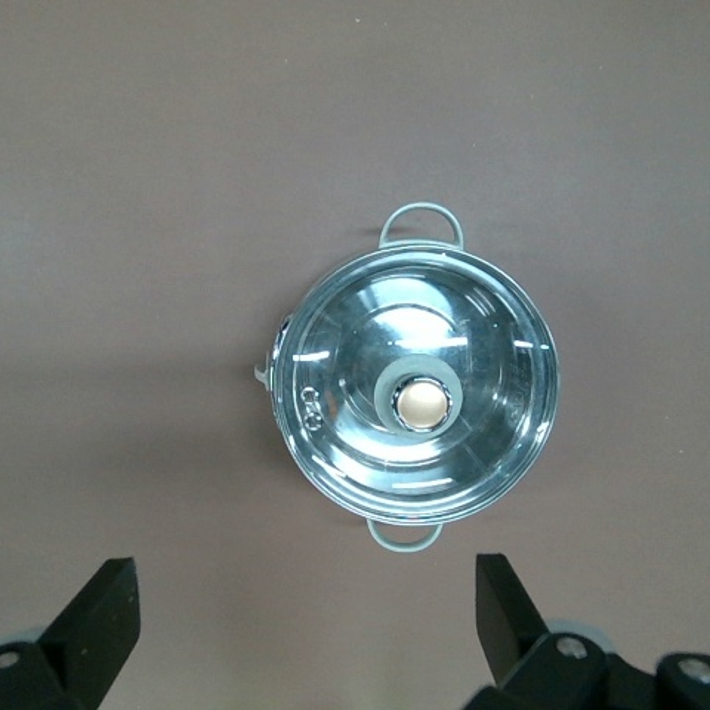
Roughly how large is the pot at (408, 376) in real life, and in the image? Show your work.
Actual span: about 24.2 cm
Edges: (311, 480), (520, 287)
Span in pixels = sqrt((520 - 311)^2 + (480 - 287)^2) = 284 px
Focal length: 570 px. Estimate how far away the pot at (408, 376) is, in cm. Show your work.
Distance = focal length * actual span / span in pixels = 570 * 24.2 / 284 = 48.6 cm
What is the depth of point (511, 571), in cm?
13.5
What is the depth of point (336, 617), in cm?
65.8
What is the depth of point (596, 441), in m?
0.623
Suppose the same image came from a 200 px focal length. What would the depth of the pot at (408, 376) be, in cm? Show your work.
Distance = focal length * actual span / span in pixels = 200 * 24.2 / 284 = 17.0 cm
